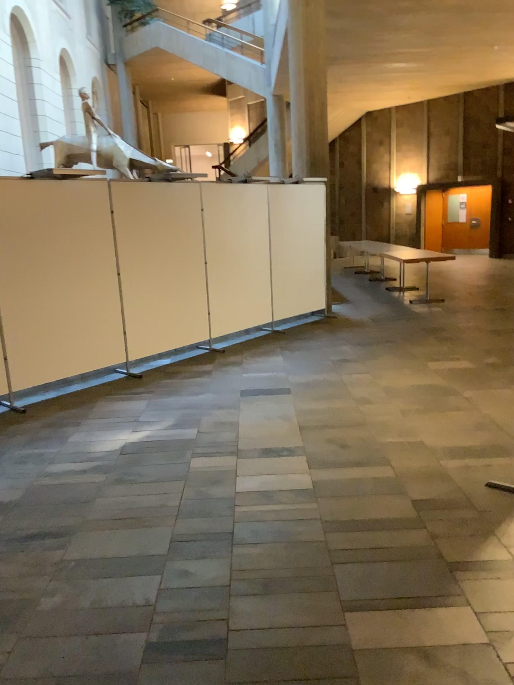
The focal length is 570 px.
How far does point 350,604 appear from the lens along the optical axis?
89.2 inches

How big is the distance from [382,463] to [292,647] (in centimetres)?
164

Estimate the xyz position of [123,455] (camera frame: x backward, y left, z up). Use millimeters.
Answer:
(-3818, 889, -804)

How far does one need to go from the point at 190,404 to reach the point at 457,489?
2.41m

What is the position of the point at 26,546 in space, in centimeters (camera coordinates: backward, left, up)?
(-281, 113, -104)

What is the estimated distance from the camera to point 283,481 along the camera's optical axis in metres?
3.35

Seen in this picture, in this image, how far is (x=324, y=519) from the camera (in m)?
2.91

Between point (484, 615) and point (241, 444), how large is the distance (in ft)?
6.72

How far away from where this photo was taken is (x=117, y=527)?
2930 millimetres

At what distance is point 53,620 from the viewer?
2262 mm

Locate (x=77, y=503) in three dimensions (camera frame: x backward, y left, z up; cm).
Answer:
(-320, 100, -94)

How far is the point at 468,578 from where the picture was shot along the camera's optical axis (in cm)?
240

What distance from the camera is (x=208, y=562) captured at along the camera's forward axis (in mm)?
2598

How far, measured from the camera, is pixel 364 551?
2.62 m

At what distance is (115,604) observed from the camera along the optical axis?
233 centimetres
